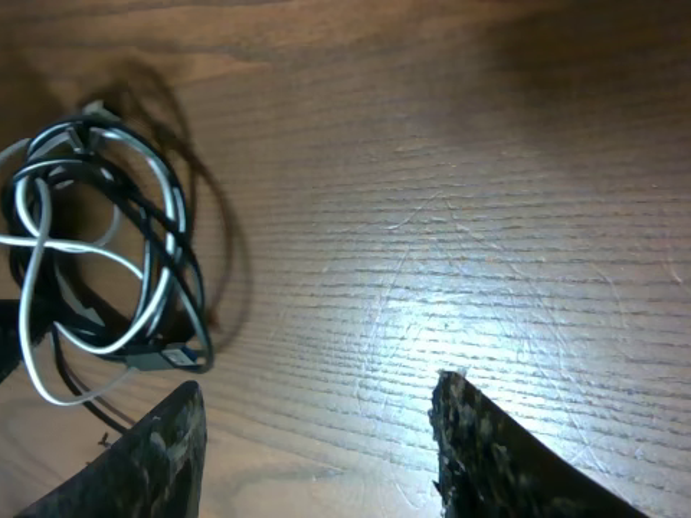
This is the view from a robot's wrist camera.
From where the picture was taken, the spot at pixel <220, 259> is about 21.2 cm away.
Relative to the camera, the spot at pixel <35, 219> sits at a depth of 23.3 cm.
The spot at pixel <602, 76> appears at a camera distance of 14.0 cm.
Relative to the camera, the spot at pixel <192, 469> sits at a depth of 9.1 cm.
Along the camera's viewing axis, the spot at pixel <677, 215> is 14.2 cm out.
The distance between the camera and the spot at pixel <303, 419> comes out to 21.9 cm.
The picture puts the spot at pixel <75, 202> at a depth of 23.9 cm.
